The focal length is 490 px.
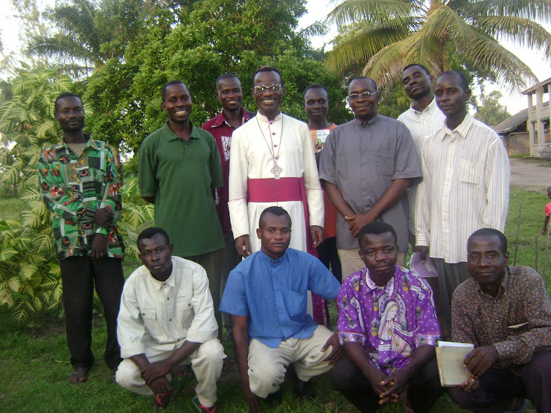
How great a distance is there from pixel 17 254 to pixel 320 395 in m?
3.33

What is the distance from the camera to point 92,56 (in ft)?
66.8

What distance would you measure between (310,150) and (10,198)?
18571 millimetres

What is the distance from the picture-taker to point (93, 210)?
385 cm

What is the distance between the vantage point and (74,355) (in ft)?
13.0

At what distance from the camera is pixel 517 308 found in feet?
9.13

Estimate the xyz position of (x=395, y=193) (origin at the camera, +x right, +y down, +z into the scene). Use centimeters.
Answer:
(87, -10, 357)

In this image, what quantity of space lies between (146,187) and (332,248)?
6.10 feet

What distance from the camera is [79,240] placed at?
149 inches

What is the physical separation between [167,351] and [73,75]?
20086 mm

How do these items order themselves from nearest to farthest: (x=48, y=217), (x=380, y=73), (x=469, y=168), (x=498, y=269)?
1. (x=498, y=269)
2. (x=469, y=168)
3. (x=48, y=217)
4. (x=380, y=73)

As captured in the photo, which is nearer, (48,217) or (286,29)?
(48,217)

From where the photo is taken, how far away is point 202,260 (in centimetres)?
391

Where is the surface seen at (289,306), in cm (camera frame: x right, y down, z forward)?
(9, 69, 336)

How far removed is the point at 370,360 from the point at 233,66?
27.7 ft

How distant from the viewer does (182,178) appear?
3.75m

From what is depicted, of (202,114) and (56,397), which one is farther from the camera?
(202,114)

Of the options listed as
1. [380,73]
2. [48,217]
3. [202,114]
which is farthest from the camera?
[380,73]

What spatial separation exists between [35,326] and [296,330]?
3352 mm

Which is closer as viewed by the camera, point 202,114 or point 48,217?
point 48,217

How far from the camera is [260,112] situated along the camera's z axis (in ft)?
12.7

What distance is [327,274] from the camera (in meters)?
3.44

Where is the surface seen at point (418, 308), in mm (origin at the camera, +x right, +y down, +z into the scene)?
(869, 618, 2963)
